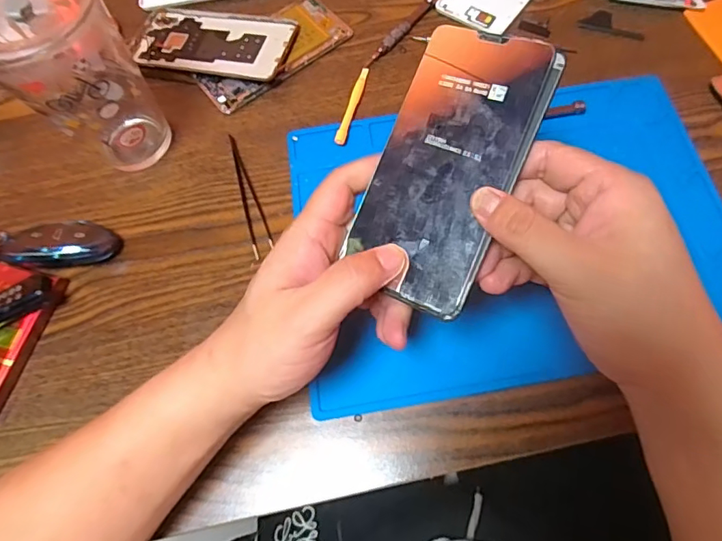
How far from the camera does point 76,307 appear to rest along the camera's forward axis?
393 mm

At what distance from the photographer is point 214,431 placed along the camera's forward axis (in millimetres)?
286

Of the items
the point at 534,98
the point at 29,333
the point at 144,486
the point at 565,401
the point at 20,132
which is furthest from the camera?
the point at 20,132

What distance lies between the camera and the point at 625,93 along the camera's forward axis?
40.4 centimetres

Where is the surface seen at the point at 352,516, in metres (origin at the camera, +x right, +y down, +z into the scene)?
(-0.006, 0.244, 0.551)

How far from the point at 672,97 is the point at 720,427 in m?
0.30

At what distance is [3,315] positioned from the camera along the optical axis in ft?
1.22

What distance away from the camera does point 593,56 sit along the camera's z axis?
1.392 feet

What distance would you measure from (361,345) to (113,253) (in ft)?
0.68

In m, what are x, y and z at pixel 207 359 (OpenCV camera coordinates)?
(-0.078, 0.044, 0.276)

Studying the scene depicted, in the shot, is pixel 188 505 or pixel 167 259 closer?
pixel 188 505

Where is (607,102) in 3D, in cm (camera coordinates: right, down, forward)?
(20.9, -14.2, 40.3)

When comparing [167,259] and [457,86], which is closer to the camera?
[457,86]

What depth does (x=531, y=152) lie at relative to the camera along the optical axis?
0.819 ft

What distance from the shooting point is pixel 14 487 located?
284 mm

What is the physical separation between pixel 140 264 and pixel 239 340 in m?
0.18

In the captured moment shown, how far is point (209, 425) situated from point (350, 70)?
313 millimetres

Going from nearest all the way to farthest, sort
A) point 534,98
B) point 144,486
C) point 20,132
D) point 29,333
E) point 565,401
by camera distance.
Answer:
point 534,98
point 144,486
point 565,401
point 29,333
point 20,132

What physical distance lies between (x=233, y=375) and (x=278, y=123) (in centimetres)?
24.4

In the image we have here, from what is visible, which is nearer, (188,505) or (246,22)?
(188,505)

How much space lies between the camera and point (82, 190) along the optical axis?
42.8cm

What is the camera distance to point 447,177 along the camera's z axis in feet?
0.86

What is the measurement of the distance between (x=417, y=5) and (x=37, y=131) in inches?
14.30
